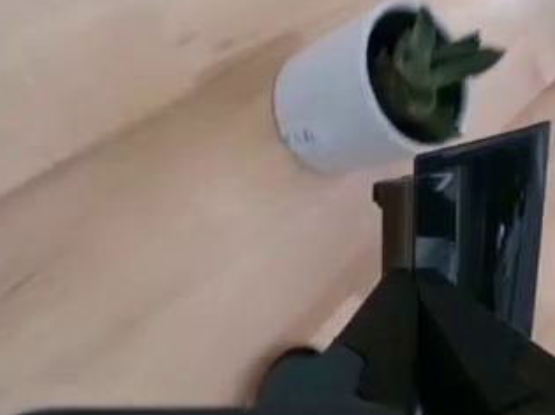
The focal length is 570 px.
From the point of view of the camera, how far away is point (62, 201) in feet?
0.811

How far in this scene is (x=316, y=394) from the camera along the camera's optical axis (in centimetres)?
6.1

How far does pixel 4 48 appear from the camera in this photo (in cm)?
24.1

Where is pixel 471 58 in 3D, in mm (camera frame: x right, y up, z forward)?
(91, 70, 257)

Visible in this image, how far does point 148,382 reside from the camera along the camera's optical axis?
25.7 centimetres

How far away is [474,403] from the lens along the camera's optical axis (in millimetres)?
64

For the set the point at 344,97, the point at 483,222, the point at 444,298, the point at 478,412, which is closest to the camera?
the point at 478,412

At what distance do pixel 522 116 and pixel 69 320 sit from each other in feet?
1.149

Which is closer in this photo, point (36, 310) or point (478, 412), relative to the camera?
point (478, 412)

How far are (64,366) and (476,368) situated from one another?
0.210 metres

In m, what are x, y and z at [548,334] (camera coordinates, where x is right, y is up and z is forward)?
(0.210, -0.099, 0.416)

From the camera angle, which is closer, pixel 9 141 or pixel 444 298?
pixel 444 298

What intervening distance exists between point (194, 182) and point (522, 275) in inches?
6.82

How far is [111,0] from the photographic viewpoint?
0.266 metres

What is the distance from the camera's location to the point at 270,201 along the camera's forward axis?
29.8 centimetres

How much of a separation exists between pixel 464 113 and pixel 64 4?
186 millimetres

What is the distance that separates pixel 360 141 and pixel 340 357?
8.04 inches

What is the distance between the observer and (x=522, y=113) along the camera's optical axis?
426mm

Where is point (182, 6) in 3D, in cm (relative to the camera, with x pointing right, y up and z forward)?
(-4.5, 9.8, 28.4)

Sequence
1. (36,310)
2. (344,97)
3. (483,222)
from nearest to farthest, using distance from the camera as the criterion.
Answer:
(483,222)
(36,310)
(344,97)

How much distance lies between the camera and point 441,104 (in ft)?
0.859

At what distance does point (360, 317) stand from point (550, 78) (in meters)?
0.450

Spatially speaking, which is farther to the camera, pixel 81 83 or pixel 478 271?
pixel 81 83
